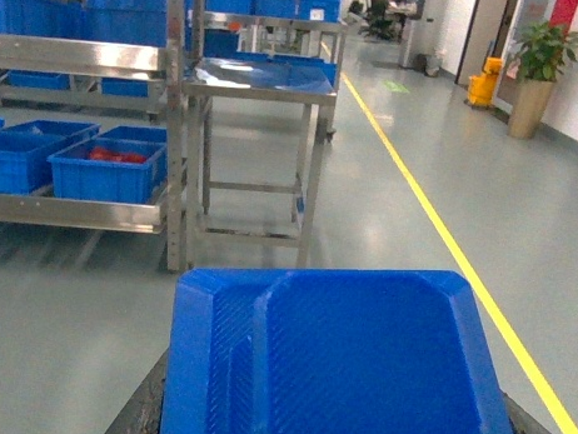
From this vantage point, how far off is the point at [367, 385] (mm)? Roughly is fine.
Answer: Around 67 millimeters.
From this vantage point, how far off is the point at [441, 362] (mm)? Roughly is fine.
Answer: Around 69 millimeters.
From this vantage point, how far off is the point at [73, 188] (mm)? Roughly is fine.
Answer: Around 1778 millimeters.
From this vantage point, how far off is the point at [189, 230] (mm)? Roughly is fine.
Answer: Around 2047 millimeters.
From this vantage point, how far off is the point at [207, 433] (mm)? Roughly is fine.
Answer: Around 66 millimeters.
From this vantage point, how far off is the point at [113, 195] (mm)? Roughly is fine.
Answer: Around 1796 millimeters.
